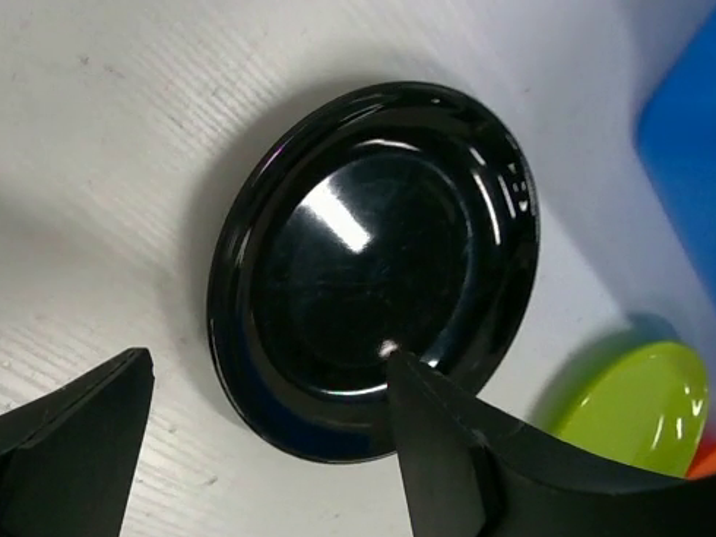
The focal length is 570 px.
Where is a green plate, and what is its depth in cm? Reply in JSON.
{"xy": [639, 416], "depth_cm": 36.0}
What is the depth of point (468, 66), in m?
0.227
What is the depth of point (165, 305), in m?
0.201
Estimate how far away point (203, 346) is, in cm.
21.2
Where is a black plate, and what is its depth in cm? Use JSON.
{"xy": [380, 236], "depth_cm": 22.6}
